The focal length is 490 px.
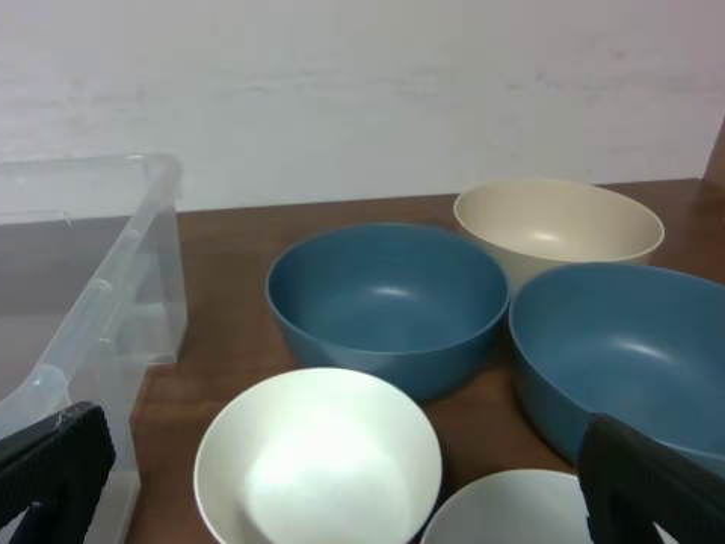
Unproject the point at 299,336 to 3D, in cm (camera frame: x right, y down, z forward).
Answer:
(-3.8, 3.9, 29.4)

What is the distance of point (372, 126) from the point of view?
553 mm

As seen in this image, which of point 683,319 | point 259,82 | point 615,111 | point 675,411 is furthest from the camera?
point 615,111

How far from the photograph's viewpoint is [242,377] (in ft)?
1.144

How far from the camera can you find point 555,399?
26.4cm

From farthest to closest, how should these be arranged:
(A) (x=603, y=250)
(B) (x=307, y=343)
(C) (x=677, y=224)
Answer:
1. (C) (x=677, y=224)
2. (A) (x=603, y=250)
3. (B) (x=307, y=343)

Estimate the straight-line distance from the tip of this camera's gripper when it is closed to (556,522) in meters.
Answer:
0.185

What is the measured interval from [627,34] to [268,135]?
40.7 centimetres

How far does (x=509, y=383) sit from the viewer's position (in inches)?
13.53

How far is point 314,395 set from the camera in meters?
0.283

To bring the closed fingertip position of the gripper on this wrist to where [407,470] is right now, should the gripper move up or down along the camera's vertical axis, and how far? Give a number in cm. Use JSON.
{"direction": "down", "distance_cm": 7.2}

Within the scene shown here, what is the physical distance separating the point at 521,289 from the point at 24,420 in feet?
0.912

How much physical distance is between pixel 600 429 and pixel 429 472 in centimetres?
17.0

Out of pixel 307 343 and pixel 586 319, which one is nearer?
pixel 307 343

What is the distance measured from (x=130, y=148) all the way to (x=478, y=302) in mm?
415

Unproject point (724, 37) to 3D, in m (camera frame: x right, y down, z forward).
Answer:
(0.400, -0.261, 0.560)

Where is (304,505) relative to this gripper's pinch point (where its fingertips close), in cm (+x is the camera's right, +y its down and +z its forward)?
(-2.6, 9.0, 16.5)

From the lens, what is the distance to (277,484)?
266mm

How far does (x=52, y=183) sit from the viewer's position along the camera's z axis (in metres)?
0.344

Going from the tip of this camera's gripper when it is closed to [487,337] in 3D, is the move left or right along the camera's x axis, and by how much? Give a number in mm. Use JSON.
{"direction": "right", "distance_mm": 79}

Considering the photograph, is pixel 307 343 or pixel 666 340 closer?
pixel 307 343

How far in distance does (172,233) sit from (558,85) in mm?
457

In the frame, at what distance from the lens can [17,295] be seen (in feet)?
1.264

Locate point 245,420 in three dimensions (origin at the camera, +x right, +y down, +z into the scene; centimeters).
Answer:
(-6.4, 8.1, 26.5)

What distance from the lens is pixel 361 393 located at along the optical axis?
280mm

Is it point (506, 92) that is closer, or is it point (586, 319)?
point (586, 319)

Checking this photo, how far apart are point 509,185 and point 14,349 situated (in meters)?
0.458
